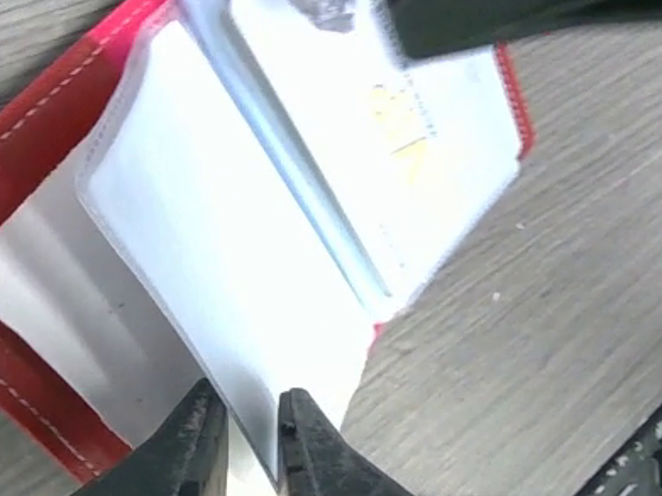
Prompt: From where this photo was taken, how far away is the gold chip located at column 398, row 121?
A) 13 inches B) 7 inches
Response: B)

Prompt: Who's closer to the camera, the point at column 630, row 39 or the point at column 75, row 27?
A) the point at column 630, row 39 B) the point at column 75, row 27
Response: B)

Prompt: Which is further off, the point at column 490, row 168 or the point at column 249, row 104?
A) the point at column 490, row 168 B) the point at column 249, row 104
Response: A)

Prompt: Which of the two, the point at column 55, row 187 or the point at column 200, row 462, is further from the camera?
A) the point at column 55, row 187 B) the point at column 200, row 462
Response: A)

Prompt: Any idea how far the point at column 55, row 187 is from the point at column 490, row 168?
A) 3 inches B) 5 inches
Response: B)

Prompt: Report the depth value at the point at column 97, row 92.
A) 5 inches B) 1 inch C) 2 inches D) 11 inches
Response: A)

